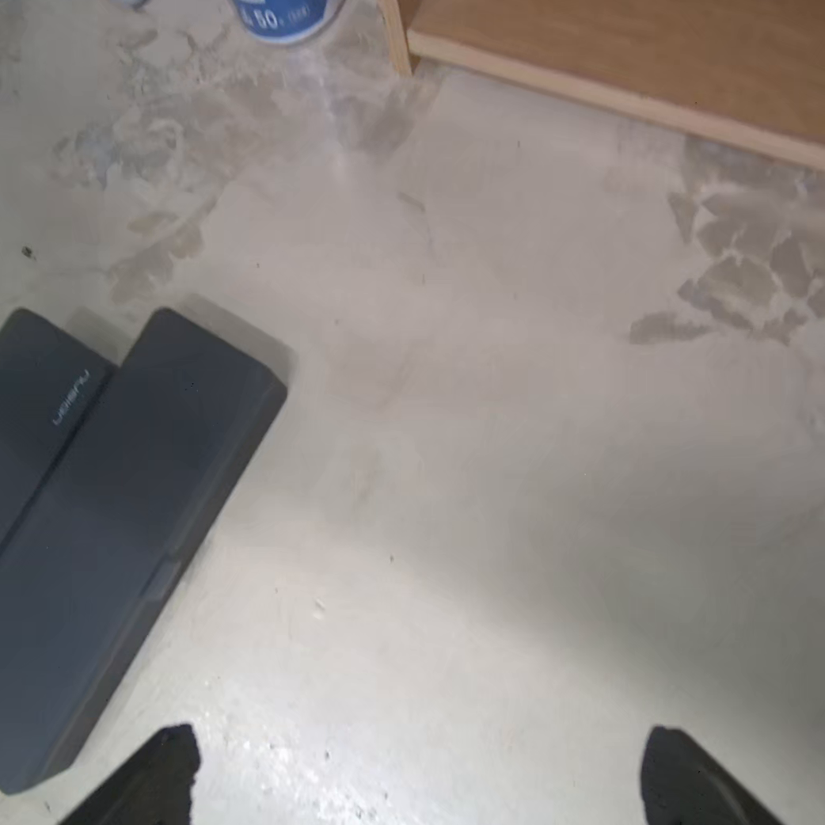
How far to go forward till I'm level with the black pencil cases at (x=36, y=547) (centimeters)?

I'd say 13.4cm.

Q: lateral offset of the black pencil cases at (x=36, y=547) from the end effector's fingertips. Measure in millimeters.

My estimate is 172mm left.

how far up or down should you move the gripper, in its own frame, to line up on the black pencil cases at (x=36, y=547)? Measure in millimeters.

It's 51mm down.

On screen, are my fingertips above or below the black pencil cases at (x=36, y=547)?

The fingertips appear below the black pencil cases at (x=36, y=547) in the picture.

